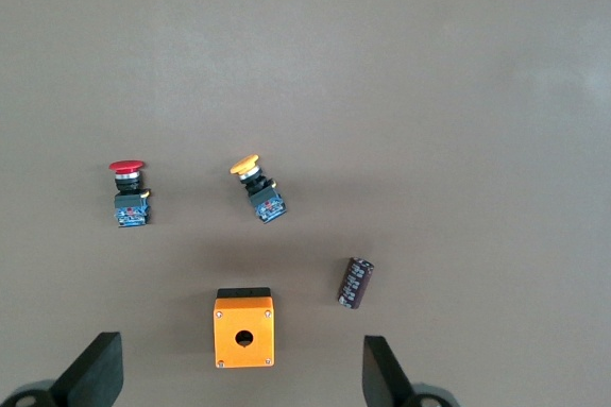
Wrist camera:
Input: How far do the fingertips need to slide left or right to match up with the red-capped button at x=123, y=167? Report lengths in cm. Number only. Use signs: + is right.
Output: -16.3
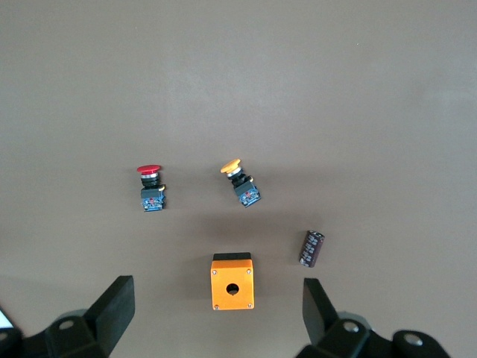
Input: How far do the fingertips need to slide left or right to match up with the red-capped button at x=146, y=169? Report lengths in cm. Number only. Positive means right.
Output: -14.7
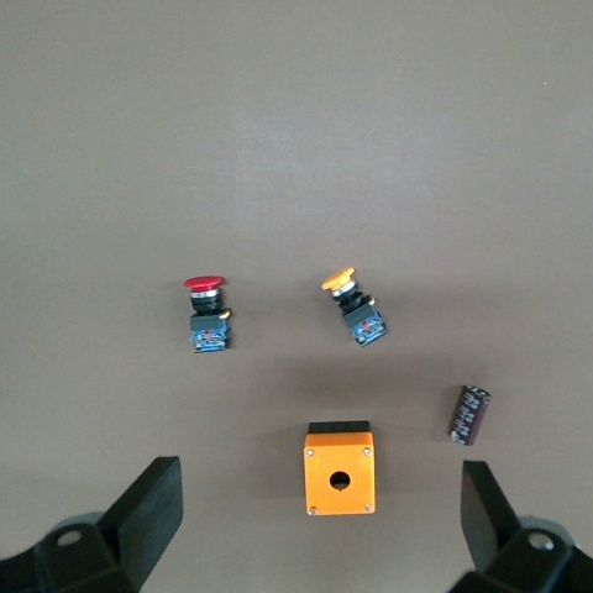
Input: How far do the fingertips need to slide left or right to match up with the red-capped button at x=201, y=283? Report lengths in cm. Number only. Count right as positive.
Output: -14.8
